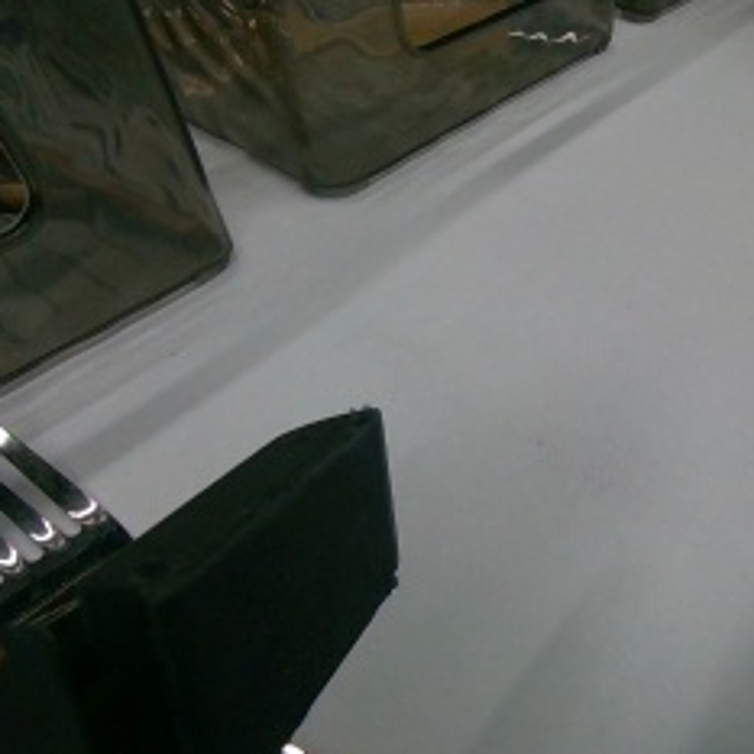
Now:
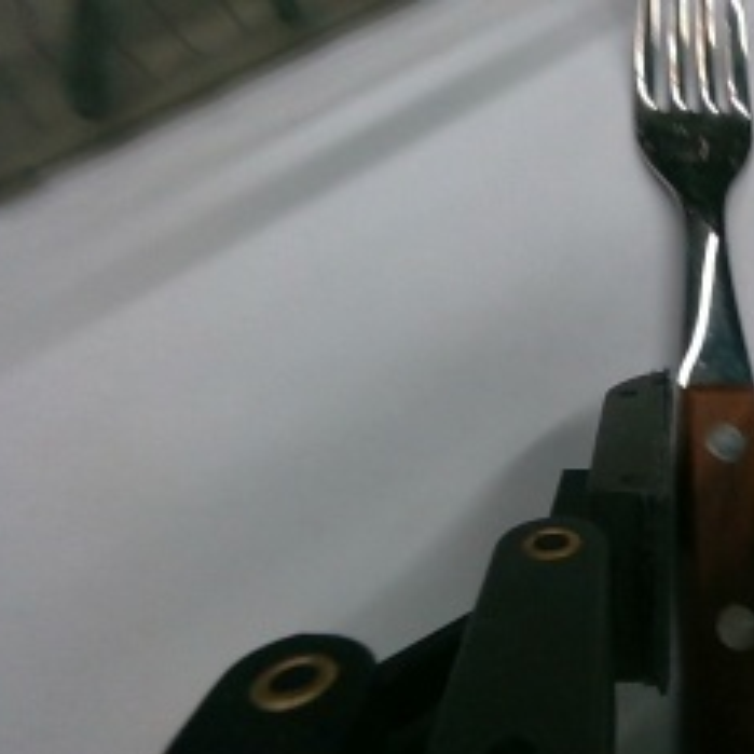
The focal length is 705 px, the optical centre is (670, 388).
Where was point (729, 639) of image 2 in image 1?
moved
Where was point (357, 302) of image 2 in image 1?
out of view
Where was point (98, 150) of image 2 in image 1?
out of view
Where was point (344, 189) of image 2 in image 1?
out of view
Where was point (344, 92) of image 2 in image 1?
out of view
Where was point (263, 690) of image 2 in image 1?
on the gripper
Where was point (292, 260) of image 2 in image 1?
out of view
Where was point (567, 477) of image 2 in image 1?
on the gripper
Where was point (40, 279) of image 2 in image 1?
out of view
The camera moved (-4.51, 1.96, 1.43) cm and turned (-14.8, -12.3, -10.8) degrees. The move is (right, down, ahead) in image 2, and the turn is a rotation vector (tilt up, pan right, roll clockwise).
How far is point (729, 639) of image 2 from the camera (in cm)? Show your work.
Match in image 1: it moved, so can't triangulate
Depth by eye ≈ 8.5 cm
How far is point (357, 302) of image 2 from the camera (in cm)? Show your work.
Match in image 1: out of view, so can't triangulate
Depth by eye ≈ 12.3 cm
